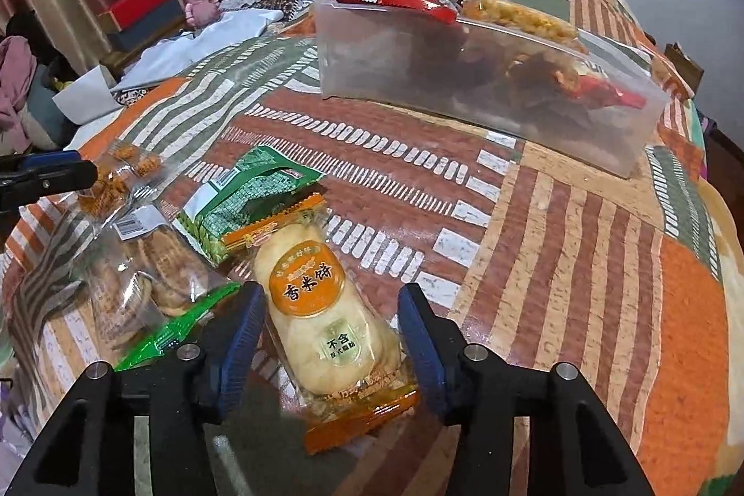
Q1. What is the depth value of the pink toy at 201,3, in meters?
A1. 0.826 m.

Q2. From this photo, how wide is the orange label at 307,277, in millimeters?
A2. 28 mm.

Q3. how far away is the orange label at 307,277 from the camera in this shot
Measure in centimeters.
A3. 11.2 cm.

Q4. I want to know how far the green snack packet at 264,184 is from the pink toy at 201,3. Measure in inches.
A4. 40.3 in.

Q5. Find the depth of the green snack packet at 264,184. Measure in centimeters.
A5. 16.0 cm.

